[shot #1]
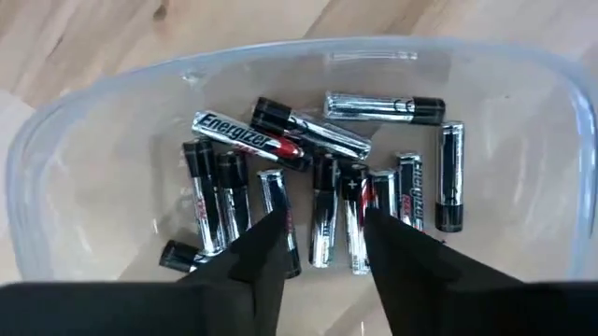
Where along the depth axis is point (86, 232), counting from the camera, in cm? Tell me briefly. Maybe 13.6 cm.
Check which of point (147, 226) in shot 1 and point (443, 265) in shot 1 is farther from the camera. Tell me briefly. Point (147, 226) in shot 1, I'd say.
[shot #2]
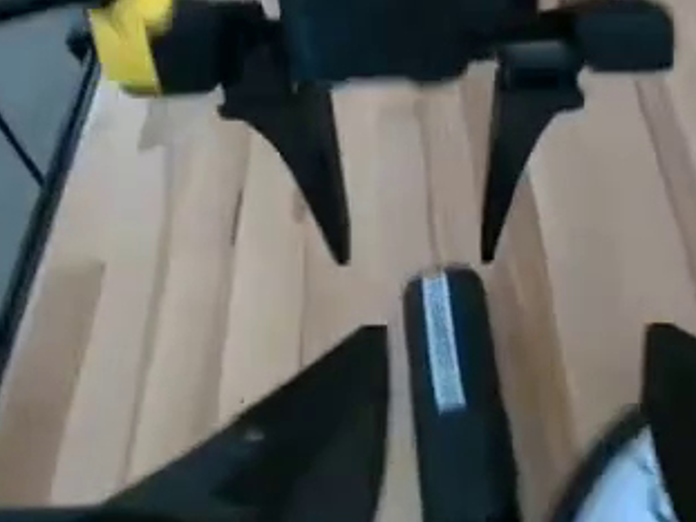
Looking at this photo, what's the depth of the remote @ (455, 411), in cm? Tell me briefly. 31.6 cm, roughly.
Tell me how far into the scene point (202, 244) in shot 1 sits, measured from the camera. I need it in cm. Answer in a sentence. The camera is 12.5 cm from point (202, 244) in shot 1.
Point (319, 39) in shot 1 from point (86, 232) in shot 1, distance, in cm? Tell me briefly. approx 13.4 cm
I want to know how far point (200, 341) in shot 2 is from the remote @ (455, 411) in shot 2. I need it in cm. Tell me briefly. ~16.4 cm
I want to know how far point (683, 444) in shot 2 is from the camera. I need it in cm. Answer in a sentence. It's 8.7 cm away.
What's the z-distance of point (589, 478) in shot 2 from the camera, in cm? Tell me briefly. Approximately 26.9 cm.
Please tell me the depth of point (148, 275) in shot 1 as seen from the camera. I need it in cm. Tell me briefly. About 14.1 cm from the camera.
